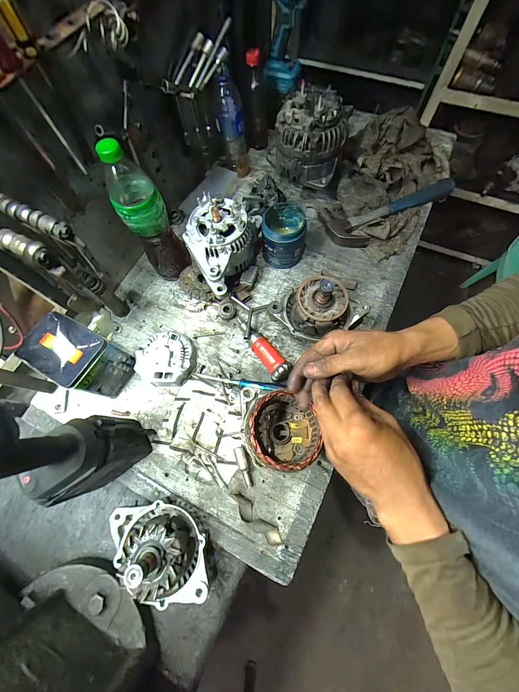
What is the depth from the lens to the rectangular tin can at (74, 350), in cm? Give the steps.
Opposite edges: (29, 332), (124, 387)
Real size parallel to the image plane: about 20.1 cm
Size in pixels = sqrt((124 - 29)^2 + (387 - 332)^2) = 110 px
Focal length: about 260 px
Distance = focal length * real size / size in pixels = 260 * 20.1 / 110 = 47.5 cm
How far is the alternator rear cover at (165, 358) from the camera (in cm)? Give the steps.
Opposite edges: (134, 357), (196, 357)
Real size parallel to the image plane: about 12.3 cm
Size in pixels = 196 - 134 = 62 px
Distance = focal length * real size / size in pixels = 260 * 12.3 / 62 = 51.6 cm
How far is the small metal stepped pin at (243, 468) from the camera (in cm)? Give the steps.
Opposite edges: (238, 446), (250, 488)
Real size parallel to the image plane: about 7.5 cm
Size in pixels = sqrt((250 - 238)^2 + (488 - 446)^2) = 44 px
Distance = focal length * real size / size in pixels = 260 * 7.5 / 44 = 44.3 cm
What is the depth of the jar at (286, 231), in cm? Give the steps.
Opposite edges: (283, 202), (283, 269)
Real size parallel to the image plane: about 14.5 cm
Size in pixels = 269 - 202 = 67 px
Distance = focal length * real size / size in pixels = 260 * 14.5 / 67 = 56.3 cm
